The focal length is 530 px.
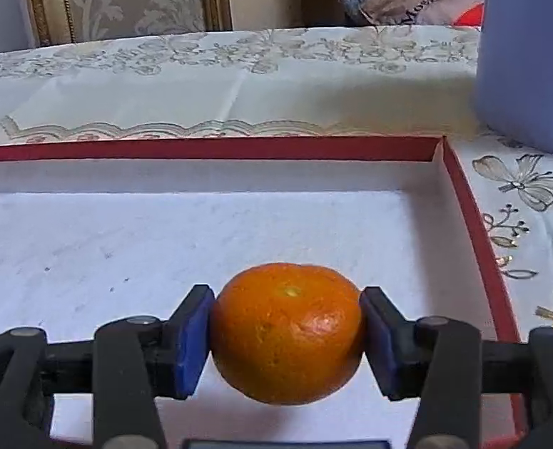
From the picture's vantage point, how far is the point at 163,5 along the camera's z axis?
3.264 ft

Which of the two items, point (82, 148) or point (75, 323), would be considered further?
point (82, 148)

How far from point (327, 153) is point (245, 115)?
13.2cm

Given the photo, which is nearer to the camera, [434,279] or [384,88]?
[434,279]

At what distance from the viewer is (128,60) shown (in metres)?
0.56

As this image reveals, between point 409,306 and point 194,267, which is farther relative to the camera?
point 194,267

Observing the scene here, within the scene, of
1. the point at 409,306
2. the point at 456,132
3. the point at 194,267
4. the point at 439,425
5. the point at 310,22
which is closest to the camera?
the point at 439,425

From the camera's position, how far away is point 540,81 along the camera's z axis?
1.057ft

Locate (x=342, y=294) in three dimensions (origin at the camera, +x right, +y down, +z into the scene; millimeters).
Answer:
(16, 17, 130)

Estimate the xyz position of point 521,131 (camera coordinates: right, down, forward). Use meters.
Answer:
(0.175, -0.063, 0.347)

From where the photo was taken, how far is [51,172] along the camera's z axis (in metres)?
0.33

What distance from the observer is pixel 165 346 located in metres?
0.10

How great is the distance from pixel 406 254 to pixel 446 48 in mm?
340

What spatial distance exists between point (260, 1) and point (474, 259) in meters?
1.08

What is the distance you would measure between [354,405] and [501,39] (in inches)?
11.07

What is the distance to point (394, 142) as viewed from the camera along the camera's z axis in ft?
0.96

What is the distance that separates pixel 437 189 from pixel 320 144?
0.236ft

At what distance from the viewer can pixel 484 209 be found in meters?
0.29

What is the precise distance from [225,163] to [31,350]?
23.4 centimetres

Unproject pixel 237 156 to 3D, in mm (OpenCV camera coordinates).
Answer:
(-22, -40, 308)

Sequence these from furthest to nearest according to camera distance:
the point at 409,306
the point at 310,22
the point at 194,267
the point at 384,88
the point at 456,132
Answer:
the point at 310,22
the point at 384,88
the point at 456,132
the point at 194,267
the point at 409,306

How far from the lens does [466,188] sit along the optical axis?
0.815 ft

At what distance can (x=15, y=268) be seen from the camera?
275 millimetres
